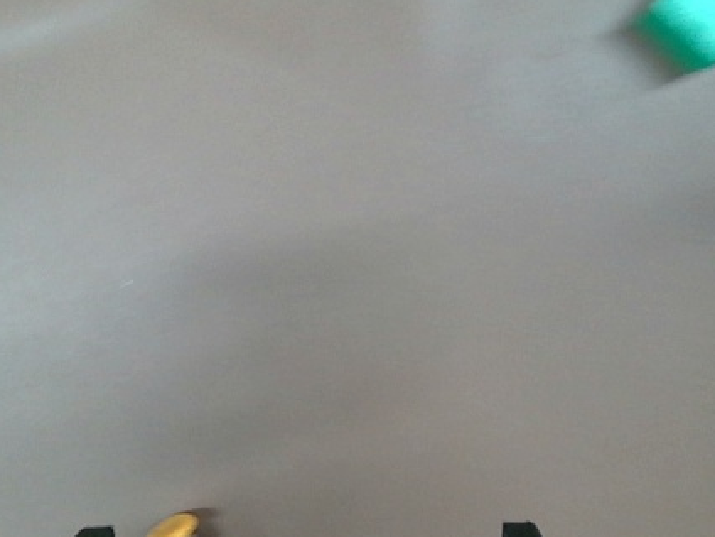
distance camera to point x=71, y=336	474 millimeters
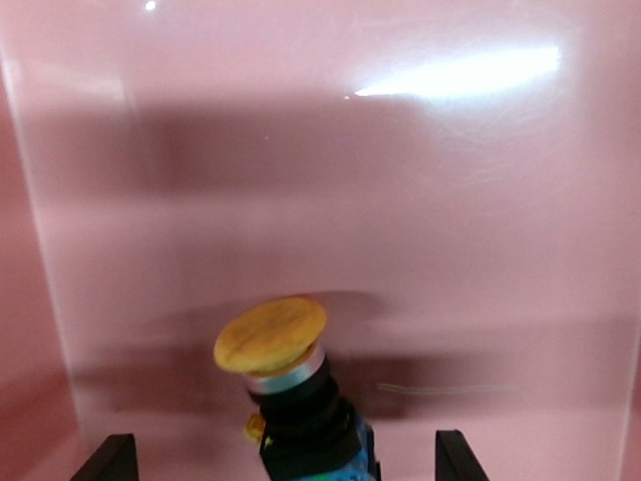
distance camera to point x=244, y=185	176 millimeters
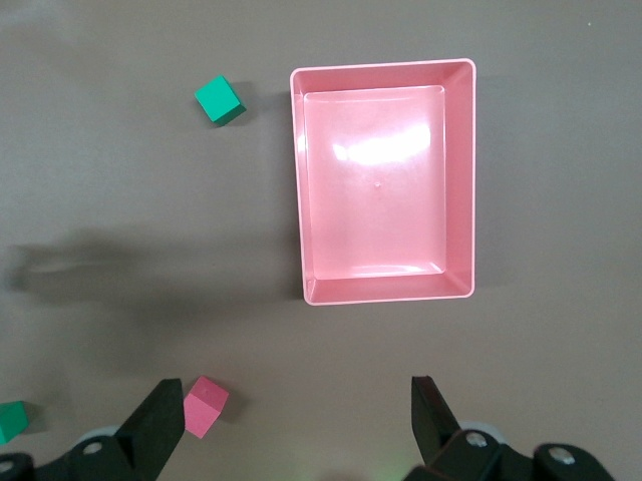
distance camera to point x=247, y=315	658 millimeters
